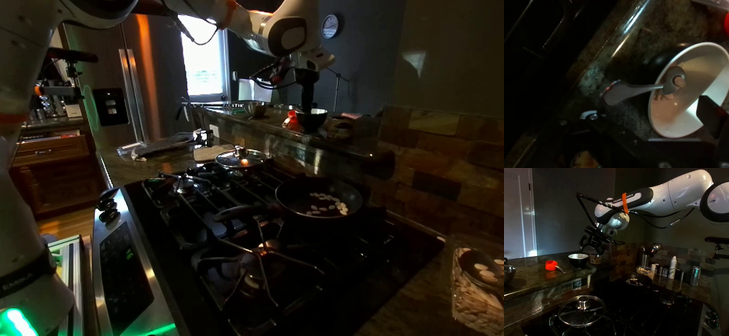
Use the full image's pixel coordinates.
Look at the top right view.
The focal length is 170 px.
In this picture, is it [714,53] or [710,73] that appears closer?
[714,53]

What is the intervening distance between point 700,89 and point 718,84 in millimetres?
23

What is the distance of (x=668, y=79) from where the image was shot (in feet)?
0.713

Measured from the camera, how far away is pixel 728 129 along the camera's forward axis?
0.097 meters

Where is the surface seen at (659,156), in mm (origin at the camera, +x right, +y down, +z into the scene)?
(18, 31, 73)

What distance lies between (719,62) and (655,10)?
0.096m

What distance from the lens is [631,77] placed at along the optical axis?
224mm

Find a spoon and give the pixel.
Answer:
(622, 93)

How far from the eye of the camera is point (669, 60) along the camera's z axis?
15.6cm

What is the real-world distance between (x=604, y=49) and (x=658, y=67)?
0.076m

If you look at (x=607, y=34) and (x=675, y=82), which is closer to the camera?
(x=675, y=82)

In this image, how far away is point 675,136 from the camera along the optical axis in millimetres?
200

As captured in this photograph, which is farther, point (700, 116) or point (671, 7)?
point (671, 7)

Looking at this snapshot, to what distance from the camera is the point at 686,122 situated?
219 millimetres

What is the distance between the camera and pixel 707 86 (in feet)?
0.725

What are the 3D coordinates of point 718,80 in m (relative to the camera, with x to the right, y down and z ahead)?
(0.126, -0.004, 0.209)

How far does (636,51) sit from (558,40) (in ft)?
0.553

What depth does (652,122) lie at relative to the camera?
176mm
